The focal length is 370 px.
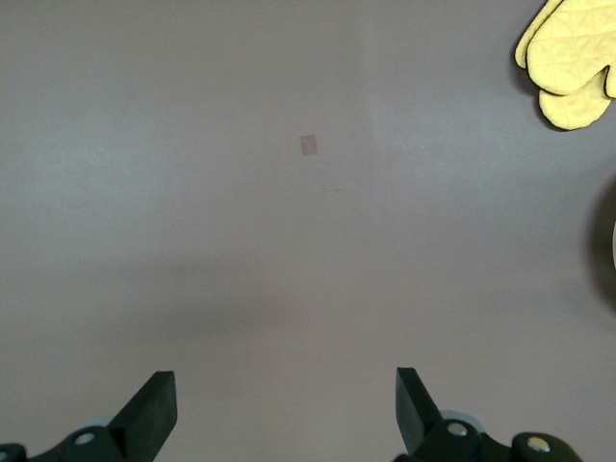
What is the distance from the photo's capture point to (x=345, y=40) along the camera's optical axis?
56.0cm

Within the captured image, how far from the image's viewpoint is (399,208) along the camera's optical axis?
583mm

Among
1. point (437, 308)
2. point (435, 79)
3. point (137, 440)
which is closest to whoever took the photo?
point (137, 440)

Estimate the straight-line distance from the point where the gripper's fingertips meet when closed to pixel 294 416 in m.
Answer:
0.524

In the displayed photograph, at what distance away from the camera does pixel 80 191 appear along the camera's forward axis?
1.973 ft

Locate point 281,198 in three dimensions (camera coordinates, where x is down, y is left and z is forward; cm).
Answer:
(-5.8, 4.7, 58.8)

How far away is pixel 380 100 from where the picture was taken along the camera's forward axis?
1.861 feet

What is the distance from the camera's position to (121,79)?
0.579m

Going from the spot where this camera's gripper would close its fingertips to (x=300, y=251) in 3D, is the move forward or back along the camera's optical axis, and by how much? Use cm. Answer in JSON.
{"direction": "forward", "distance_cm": 43.2}

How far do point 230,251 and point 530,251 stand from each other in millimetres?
475

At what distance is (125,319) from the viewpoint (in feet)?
2.039

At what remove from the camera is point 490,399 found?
611 millimetres

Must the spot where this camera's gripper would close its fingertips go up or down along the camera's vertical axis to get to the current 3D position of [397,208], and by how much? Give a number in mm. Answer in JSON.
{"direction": "up", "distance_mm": 104}

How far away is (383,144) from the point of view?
57.4 cm

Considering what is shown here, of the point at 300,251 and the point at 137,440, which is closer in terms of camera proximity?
the point at 137,440

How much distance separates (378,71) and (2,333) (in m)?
0.759

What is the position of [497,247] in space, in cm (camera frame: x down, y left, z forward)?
(2.0, -29.2, 58.3)

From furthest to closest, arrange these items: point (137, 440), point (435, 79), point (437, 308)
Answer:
point (437, 308)
point (435, 79)
point (137, 440)

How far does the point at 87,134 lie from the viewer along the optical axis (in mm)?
591

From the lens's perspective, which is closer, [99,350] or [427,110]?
[427,110]

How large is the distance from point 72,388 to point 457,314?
0.664 meters

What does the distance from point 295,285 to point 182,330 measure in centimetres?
20.5

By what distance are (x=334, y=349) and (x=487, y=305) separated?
25.6cm

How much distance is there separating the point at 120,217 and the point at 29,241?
0.538 ft

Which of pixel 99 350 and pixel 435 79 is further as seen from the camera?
pixel 99 350

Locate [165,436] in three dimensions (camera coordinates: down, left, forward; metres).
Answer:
(0.076, 0.055, 0.139)

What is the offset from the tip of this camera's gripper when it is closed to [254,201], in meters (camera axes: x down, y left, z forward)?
(-0.115, 0.079, 0.426)
